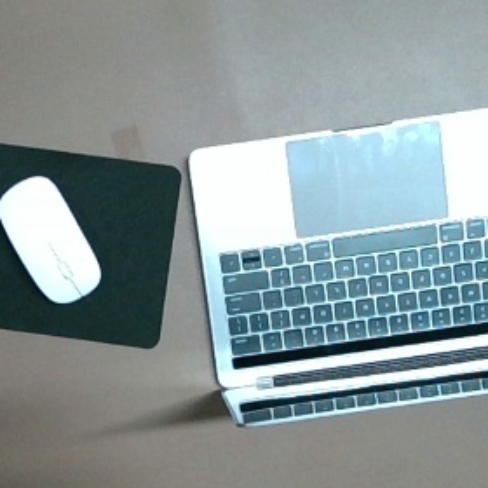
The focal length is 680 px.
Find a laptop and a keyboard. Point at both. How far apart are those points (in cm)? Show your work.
Laptop: at (375, 257), depth ≈ 58.9 cm
Keyboard: at (441, 281), depth ≈ 59.1 cm
Offset in the image plane ≈ 6.3 cm
Depth offset = 59.1 - 58.9 = 0.2 cm
Straight-line distance = √(offset in the image plane² + depth offset²) = √(6.3² + 0.2²) = 6.3 cm
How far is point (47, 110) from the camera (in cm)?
58.6
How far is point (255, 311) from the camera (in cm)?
59.6
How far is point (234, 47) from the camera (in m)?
0.58
